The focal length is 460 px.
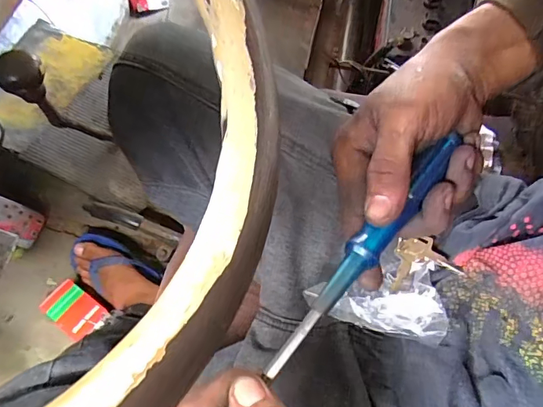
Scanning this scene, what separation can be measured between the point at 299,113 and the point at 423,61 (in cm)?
14.7

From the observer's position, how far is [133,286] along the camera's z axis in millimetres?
743

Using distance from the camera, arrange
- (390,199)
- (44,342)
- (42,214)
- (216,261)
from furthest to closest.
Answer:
(42,214) → (44,342) → (390,199) → (216,261)

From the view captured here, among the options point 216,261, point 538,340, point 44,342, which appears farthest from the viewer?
point 44,342

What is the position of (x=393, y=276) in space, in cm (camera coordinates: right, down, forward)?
(10.7, 6.4, 40.2)

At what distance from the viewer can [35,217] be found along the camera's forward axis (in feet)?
2.778

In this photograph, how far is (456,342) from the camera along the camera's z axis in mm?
351

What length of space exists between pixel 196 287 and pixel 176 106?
0.274 metres

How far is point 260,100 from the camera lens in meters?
0.211

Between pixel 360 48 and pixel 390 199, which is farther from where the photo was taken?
pixel 360 48

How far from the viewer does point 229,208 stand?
18.8 centimetres

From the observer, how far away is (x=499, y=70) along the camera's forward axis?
0.997ft

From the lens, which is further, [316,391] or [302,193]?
[302,193]

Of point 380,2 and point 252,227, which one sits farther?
point 380,2

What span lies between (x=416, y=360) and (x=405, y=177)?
159 mm

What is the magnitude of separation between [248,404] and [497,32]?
0.272 meters

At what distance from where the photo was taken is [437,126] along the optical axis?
0.262 metres

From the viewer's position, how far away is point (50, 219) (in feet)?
2.926

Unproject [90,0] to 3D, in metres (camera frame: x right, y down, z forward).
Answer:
(-0.469, -0.526, 1.182)

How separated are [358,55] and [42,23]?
74.1cm

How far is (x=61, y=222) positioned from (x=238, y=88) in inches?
31.23

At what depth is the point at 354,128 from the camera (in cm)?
28.2

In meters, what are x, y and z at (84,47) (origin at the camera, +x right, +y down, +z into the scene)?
(-0.409, -0.343, 1.002)
